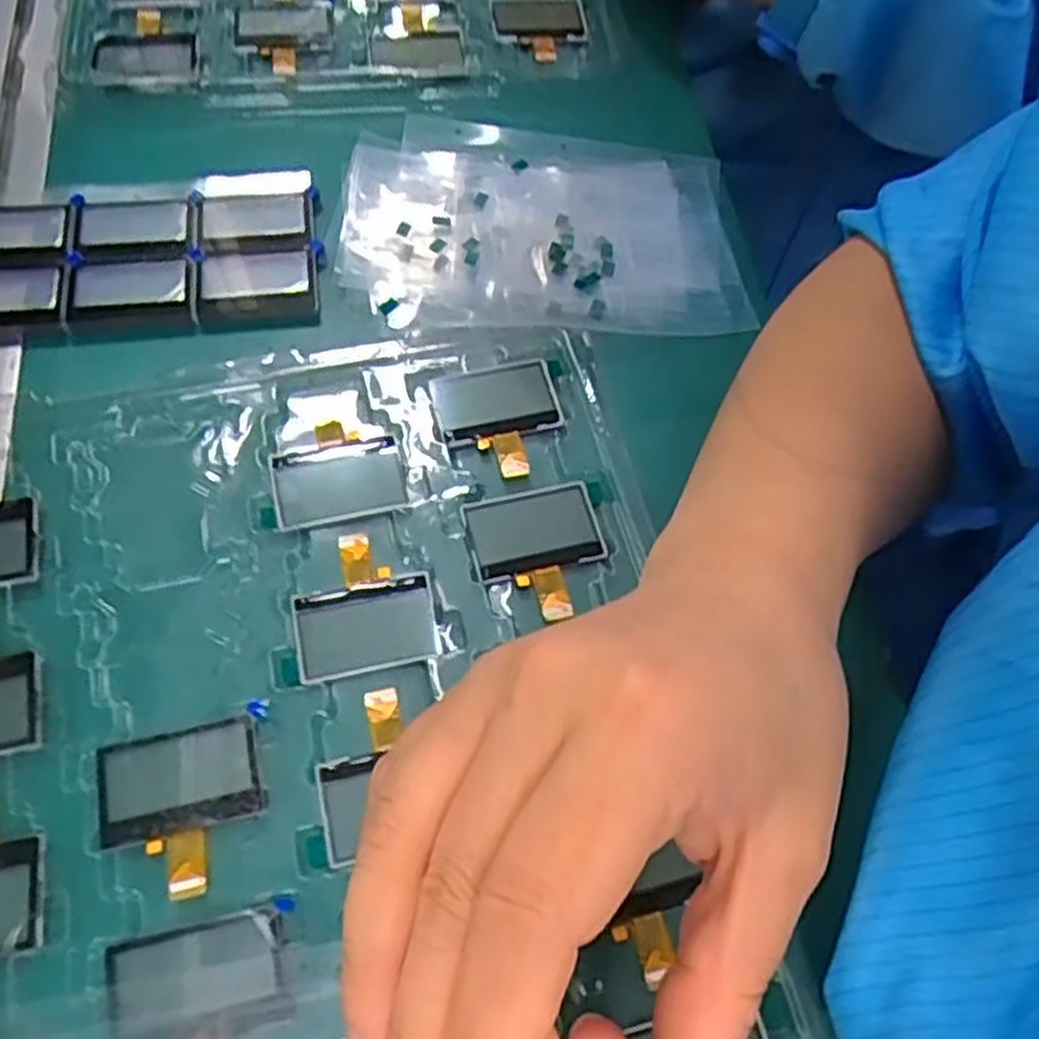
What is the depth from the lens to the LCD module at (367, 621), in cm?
28.5
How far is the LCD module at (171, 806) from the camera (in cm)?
25.2
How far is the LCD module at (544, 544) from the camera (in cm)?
29.8
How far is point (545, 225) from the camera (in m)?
0.359
